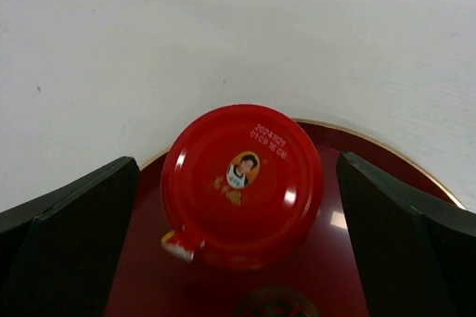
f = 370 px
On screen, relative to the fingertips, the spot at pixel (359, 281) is lower.
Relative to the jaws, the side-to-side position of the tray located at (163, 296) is 6 centimeters to the left.
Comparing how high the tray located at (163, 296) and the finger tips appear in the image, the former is lower.
